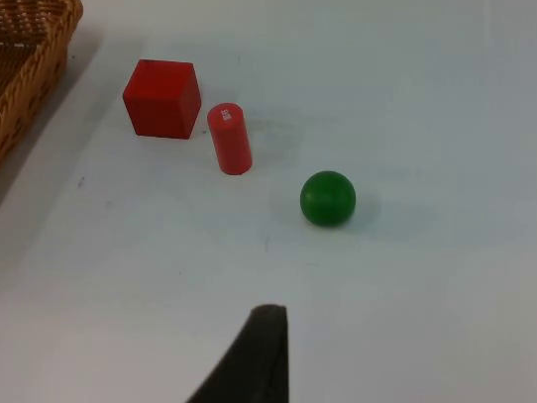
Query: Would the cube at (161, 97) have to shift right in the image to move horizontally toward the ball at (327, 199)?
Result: yes
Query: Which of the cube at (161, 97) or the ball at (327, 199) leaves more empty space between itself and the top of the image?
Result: the ball
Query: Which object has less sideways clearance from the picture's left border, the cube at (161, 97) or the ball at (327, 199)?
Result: the cube
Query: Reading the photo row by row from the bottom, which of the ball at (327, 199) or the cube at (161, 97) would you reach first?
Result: the ball
